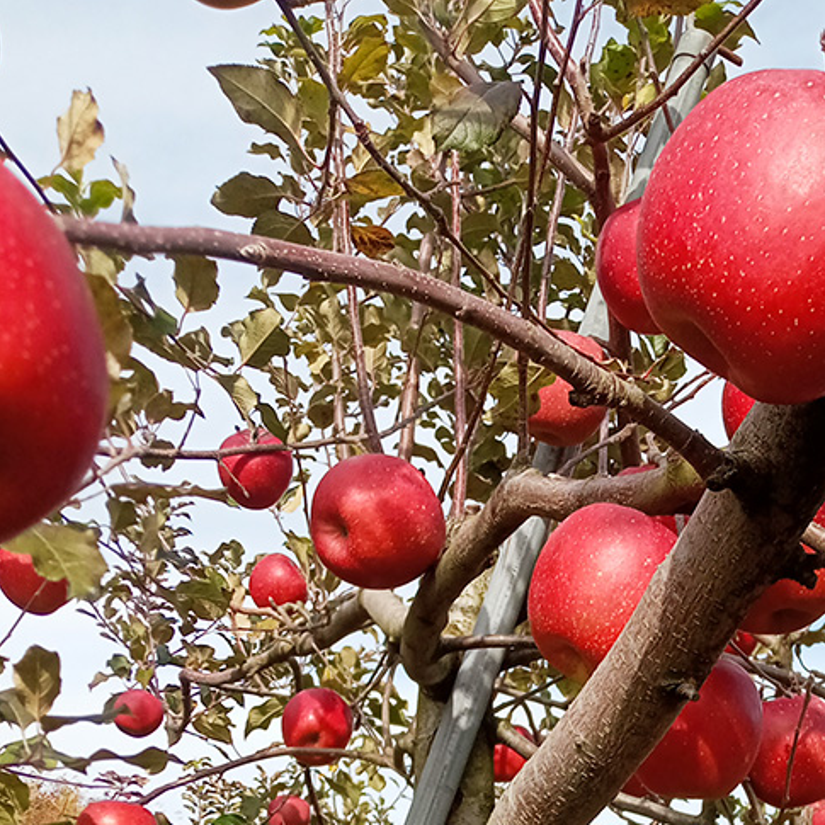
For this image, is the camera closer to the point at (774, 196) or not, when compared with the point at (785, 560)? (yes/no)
Yes.
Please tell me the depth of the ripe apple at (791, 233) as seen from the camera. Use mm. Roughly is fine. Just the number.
333
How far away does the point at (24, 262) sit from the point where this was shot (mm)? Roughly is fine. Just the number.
217
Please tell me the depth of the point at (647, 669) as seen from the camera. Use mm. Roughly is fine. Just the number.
420
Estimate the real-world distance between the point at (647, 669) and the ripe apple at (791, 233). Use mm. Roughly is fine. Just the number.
158
